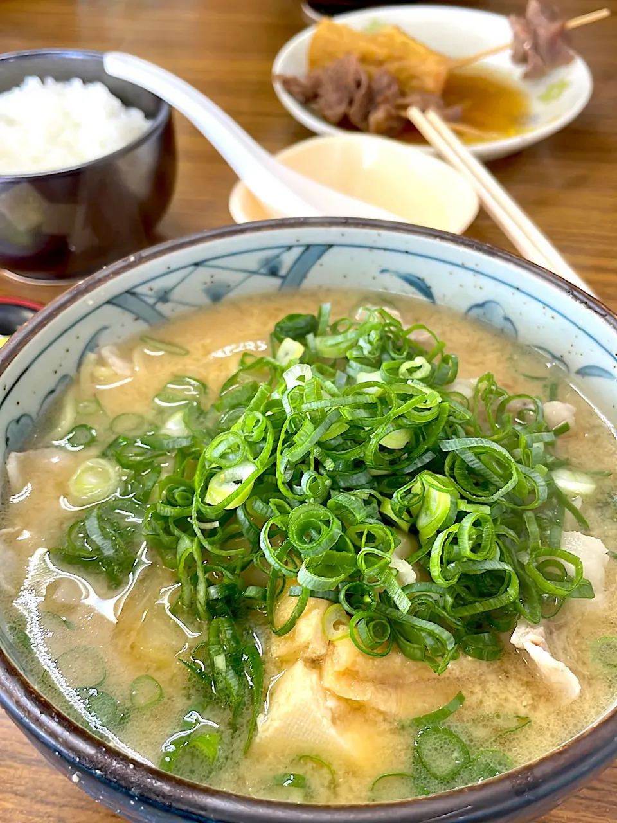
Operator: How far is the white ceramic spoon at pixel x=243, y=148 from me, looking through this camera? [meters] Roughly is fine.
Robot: Around 0.40 meters.
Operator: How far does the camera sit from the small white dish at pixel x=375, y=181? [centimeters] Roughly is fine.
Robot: It's 44 centimeters away.
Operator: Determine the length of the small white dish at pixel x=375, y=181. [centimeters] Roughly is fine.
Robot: Around 9 centimeters long.
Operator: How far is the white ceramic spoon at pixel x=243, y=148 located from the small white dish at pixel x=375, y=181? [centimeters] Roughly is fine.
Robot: About 6 centimeters apart.
